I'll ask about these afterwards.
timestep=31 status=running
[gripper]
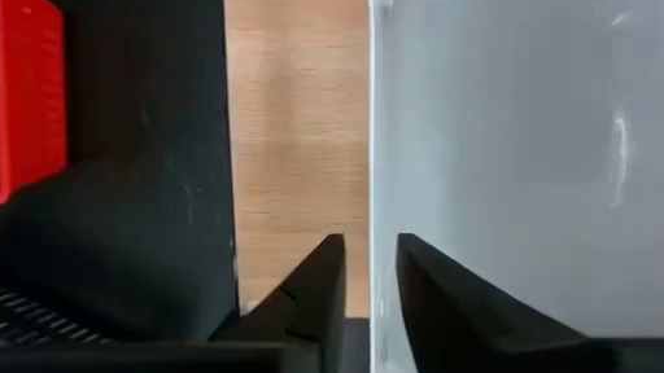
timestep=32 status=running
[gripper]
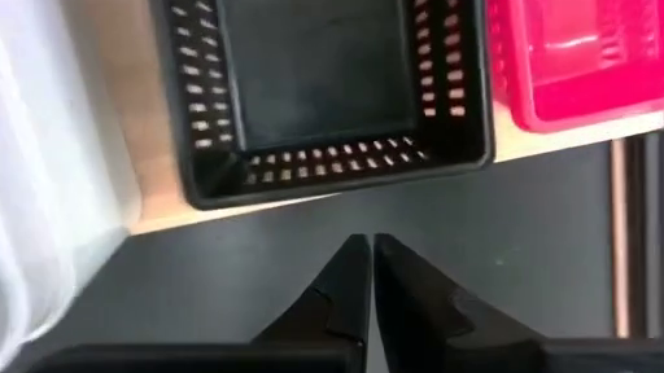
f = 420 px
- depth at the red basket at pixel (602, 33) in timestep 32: 216 mm
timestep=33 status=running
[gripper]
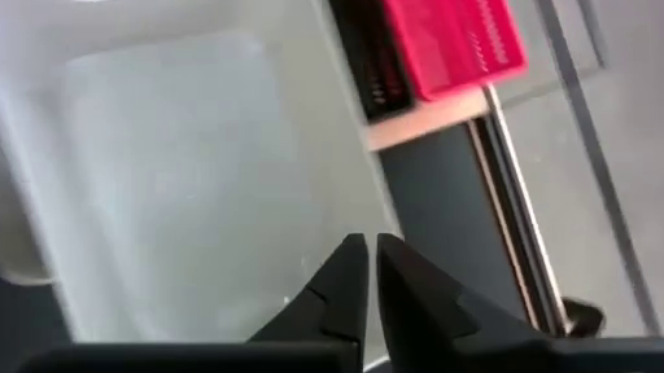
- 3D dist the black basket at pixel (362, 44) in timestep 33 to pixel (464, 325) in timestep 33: 352 mm
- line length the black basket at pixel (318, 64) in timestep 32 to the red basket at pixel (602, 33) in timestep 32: 149 mm
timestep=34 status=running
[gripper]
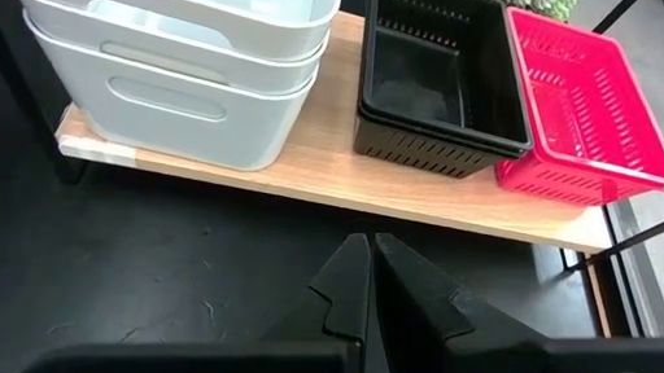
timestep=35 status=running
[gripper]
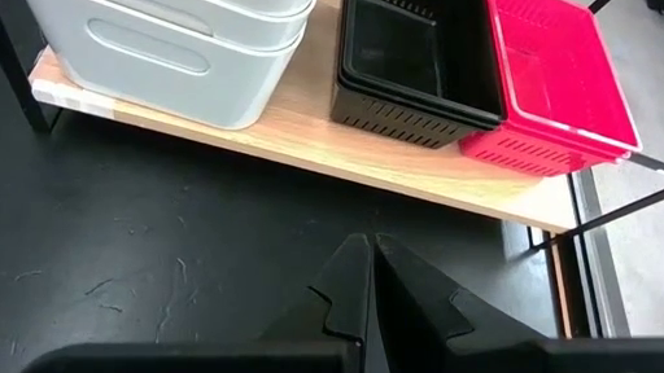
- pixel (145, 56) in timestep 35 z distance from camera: 222 mm
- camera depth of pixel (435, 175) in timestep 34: 311 mm
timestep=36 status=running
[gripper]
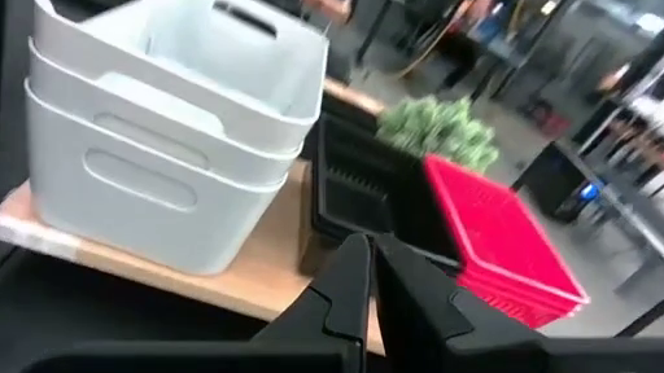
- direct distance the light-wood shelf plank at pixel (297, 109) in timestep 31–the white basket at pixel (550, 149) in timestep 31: 110 mm
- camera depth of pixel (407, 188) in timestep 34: 300 mm
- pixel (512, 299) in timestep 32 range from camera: 294 mm
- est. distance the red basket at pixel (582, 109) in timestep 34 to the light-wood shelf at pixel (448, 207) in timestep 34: 186 mm
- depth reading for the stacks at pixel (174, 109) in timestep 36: 200 mm
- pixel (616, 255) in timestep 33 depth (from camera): 1602 mm
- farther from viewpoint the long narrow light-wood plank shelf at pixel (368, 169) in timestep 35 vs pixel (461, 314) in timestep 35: the long narrow light-wood plank shelf at pixel (368, 169) in timestep 35
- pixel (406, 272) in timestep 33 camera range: 82 mm
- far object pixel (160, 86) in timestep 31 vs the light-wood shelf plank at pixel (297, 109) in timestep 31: pixel (160, 86) in timestep 31
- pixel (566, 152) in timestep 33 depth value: 1583 mm
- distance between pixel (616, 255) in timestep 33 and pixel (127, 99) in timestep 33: 1861 mm
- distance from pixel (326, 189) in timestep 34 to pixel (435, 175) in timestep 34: 85 mm
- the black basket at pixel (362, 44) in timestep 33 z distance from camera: 382 mm
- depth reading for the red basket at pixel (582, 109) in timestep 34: 378 mm
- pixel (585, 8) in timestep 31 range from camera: 171 mm
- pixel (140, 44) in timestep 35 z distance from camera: 215 mm
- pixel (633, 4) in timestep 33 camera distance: 1782 mm
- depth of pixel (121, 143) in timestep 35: 297 mm
